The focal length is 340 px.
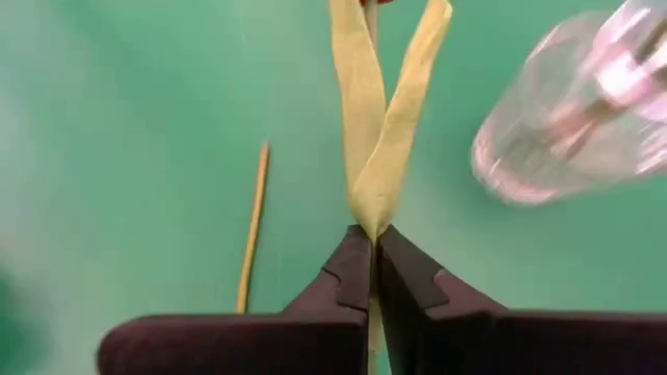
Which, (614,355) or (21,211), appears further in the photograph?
(21,211)

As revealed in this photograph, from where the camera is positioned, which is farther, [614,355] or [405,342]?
[405,342]

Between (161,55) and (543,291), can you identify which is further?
(161,55)

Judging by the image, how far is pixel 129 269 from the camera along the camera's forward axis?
19.9 cm

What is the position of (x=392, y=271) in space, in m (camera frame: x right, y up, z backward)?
(0.014, -0.020, -0.079)

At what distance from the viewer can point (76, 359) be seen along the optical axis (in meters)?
0.186

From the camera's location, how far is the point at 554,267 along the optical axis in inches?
7.55

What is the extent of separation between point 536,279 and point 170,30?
30.0 cm

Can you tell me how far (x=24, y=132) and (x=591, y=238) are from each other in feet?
1.229

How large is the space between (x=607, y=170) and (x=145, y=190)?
0.794 ft

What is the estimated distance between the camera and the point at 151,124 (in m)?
0.231

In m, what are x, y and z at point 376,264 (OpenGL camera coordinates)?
(0.012, -0.021, -0.090)

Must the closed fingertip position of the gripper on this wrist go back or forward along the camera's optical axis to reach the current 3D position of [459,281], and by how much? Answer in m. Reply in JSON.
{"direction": "back", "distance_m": 0.041}

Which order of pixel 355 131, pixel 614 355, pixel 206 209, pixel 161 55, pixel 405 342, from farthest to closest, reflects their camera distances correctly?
pixel 161 55 → pixel 206 209 → pixel 355 131 → pixel 405 342 → pixel 614 355

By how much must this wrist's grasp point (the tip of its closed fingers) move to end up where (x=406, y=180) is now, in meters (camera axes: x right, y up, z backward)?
(0.036, 0.022, -0.102)

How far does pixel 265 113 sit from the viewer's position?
22.7 cm

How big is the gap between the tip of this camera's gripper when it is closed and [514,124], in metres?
0.099

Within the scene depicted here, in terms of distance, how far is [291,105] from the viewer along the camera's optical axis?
22.8 cm

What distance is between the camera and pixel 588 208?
0.661ft

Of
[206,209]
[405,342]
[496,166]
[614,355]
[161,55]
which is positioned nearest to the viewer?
[614,355]

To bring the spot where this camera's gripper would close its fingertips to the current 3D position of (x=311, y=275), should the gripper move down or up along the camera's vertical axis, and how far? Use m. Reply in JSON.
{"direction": "down", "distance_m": 0.033}

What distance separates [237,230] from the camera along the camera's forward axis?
0.203 m

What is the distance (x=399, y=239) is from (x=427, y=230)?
0.116 metres

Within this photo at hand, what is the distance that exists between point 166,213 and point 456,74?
0.212 metres

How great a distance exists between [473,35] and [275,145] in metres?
0.161

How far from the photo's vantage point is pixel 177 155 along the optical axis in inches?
8.67

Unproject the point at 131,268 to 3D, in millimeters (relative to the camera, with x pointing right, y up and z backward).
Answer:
(-119, -49, -199)
